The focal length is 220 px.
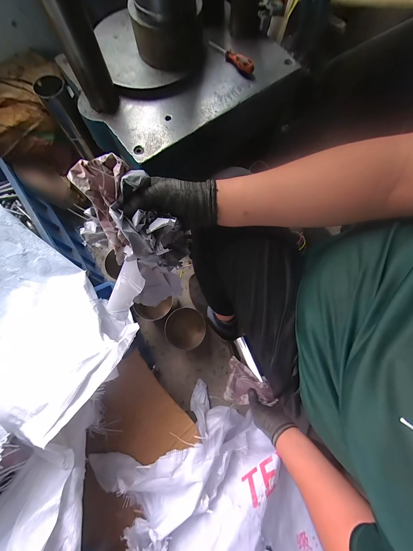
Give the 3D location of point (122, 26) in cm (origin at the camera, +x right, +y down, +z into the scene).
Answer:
(-19.6, -58.1, 50.4)

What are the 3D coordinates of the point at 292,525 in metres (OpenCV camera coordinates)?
(0.211, 0.611, 0.529)

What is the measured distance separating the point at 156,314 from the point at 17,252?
0.45 m

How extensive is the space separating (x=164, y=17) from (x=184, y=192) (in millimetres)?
375

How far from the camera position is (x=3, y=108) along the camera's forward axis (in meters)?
0.68

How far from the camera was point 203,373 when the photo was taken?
2.493 feet

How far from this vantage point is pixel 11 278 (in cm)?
44.4

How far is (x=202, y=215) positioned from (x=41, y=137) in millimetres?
786

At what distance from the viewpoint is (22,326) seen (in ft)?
1.43

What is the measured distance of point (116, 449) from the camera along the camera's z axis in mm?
576

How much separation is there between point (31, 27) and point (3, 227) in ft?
2.52

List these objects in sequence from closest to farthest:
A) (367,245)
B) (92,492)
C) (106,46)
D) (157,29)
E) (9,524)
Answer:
(367,245), (9,524), (157,29), (106,46), (92,492)

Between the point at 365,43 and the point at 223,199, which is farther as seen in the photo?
the point at 365,43

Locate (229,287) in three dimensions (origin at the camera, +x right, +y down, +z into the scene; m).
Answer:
(0.049, 0.026, 0.453)

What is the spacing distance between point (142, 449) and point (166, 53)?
943 millimetres

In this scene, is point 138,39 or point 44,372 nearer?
point 44,372

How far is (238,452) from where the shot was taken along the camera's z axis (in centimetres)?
56.8

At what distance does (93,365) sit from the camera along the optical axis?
0.39 meters

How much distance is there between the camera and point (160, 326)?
800 mm

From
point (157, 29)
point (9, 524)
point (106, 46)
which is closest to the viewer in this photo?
point (9, 524)

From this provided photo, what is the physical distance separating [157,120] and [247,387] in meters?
0.71

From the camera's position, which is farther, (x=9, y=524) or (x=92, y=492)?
(x=92, y=492)

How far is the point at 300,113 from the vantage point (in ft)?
2.42
